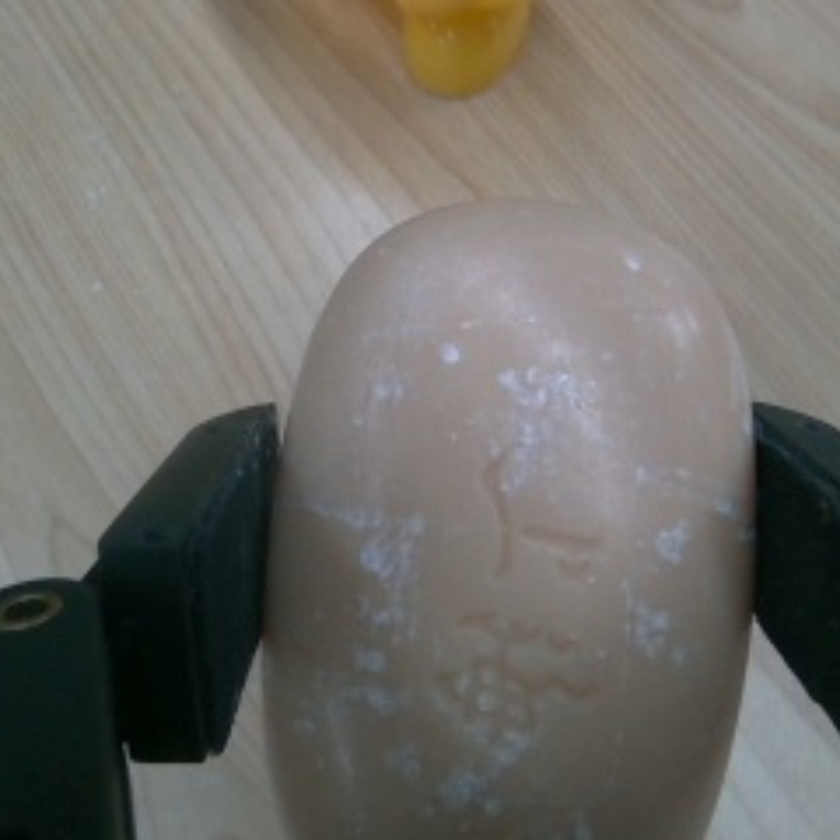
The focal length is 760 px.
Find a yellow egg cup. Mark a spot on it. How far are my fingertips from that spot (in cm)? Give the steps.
Where the fingertips would meet: pixel (503, 463), depth ≈ 11.2 cm
Yellow egg cup: pixel (446, 68), depth ≈ 19.8 cm
Ahead = object depth - fingertip depth = 19.8 - 11.2 = 8.6 cm
Right of the fingertips ≈ -0.8 cm
Down from the fingertips ≈ -9.8 cm
Distance = sqrt(ahead^2 + right^2 + down^2) = sqrt(8.6^2 + (-0.8)^2 + (-9.8)^2) = 13.1 cm
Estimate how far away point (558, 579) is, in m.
0.068
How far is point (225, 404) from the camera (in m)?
0.177
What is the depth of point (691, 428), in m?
0.074
